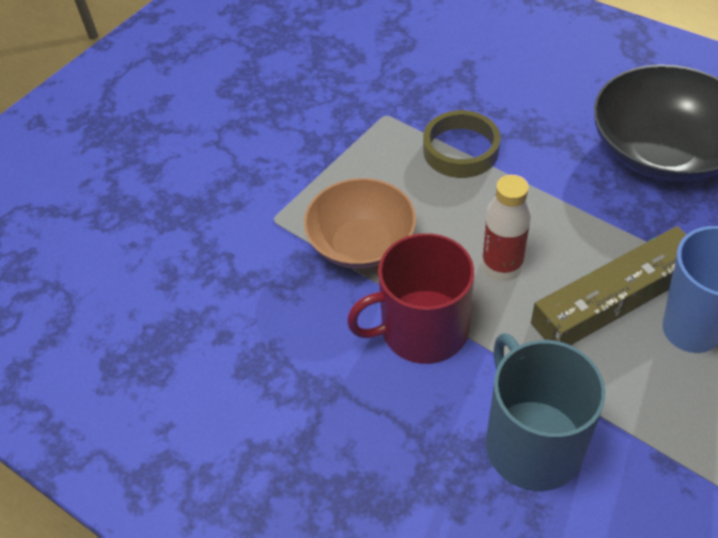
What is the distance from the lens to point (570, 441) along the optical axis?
2.168 feet

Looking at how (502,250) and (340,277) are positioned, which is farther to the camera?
(340,277)

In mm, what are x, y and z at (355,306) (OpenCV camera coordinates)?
(-3, 35, 774)

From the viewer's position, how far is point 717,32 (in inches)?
86.24

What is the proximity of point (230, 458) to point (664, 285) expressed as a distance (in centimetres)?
46.5

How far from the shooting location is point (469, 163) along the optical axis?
953 mm

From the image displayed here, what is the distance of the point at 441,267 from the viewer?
831mm

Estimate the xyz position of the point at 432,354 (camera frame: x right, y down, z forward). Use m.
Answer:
(0.071, 0.084, 0.808)

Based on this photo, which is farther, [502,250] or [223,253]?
[223,253]

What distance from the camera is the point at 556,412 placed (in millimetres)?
779

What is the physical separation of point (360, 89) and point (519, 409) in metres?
0.496

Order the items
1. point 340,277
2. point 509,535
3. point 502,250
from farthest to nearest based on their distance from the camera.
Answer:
point 340,277 > point 502,250 > point 509,535

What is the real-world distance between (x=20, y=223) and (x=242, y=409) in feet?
1.231

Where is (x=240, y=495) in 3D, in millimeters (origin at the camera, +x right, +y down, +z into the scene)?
(-107, 205, 752)

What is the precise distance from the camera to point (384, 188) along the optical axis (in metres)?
0.920

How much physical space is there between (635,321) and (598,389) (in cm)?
18.0

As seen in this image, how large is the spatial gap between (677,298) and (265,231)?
0.445 m

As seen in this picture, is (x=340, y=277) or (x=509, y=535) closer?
(x=509, y=535)

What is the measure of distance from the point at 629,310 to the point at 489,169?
244mm

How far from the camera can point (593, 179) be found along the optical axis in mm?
961

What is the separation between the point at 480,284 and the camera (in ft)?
2.877

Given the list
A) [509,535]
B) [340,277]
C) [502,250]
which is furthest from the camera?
[340,277]

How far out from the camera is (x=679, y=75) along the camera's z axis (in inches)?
39.40
